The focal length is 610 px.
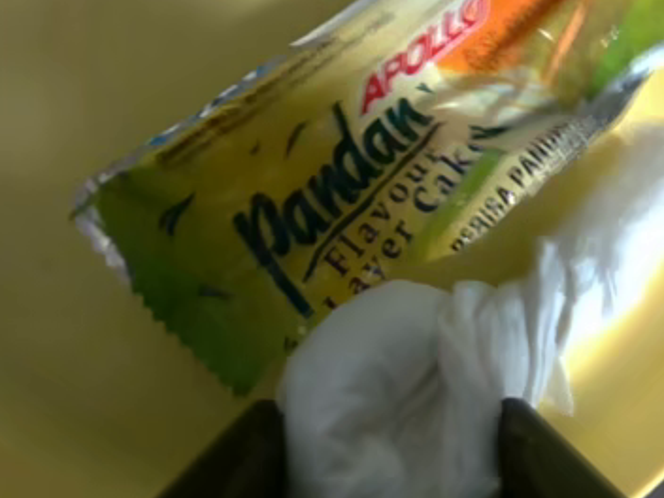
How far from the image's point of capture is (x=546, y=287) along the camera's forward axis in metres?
0.100

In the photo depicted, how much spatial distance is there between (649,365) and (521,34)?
2.71 inches

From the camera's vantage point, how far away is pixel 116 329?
0.110 meters

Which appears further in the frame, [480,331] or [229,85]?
[229,85]

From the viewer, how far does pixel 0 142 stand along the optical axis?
0.359ft

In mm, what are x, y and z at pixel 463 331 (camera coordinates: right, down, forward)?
(20, 12, 91)

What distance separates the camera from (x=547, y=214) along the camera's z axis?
0.360ft

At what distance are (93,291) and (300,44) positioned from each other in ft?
0.186

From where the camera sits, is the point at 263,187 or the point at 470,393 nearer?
the point at 470,393

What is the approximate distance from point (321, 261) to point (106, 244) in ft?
0.118

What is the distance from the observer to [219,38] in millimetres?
115

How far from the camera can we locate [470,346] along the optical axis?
9.0 centimetres

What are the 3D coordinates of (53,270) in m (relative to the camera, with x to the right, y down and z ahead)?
(-0.048, 0.004, 0.110)

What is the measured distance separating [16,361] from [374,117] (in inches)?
2.87

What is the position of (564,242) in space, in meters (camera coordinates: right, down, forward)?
(0.041, -0.001, 0.106)

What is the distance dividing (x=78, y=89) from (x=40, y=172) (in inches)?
0.64

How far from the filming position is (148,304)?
107 millimetres

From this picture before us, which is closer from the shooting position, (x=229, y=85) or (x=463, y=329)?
(x=463, y=329)

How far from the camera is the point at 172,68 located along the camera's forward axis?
113 mm

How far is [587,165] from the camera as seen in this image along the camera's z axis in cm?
11.2

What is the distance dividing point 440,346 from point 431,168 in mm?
33
